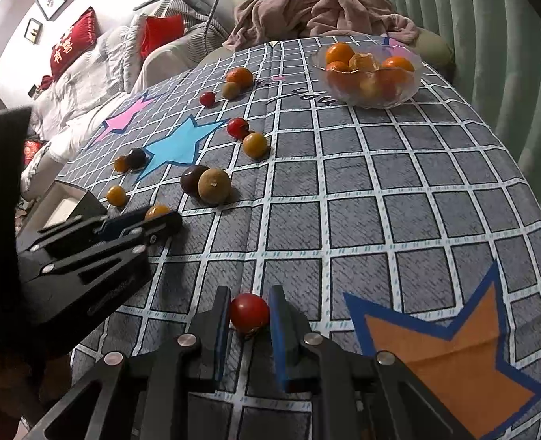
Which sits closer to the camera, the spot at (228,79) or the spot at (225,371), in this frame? spot at (225,371)
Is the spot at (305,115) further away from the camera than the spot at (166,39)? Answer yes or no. No.
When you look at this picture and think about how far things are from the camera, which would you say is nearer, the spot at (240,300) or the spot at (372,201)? spot at (240,300)
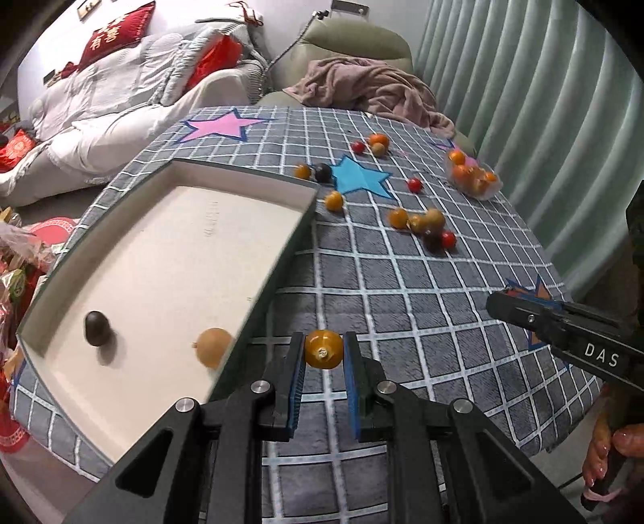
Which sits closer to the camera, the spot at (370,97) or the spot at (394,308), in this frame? spot at (394,308)
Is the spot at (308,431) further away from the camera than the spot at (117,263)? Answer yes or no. No.
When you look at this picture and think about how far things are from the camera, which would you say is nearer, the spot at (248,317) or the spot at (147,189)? spot at (248,317)
